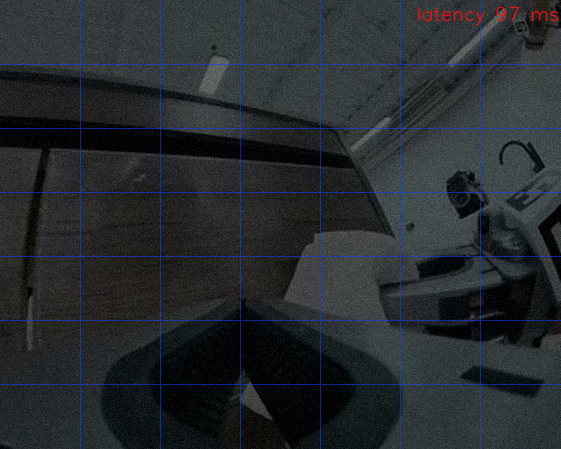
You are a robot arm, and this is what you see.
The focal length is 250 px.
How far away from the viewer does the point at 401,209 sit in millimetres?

5049

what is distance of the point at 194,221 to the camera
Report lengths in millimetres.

190

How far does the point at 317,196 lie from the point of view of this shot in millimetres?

289

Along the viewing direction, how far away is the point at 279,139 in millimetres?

289

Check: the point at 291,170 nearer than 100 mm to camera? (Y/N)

N

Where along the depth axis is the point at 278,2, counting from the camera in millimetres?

1819

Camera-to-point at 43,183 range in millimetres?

128

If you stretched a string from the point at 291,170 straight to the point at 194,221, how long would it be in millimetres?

136

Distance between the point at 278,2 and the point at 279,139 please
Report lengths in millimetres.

2542

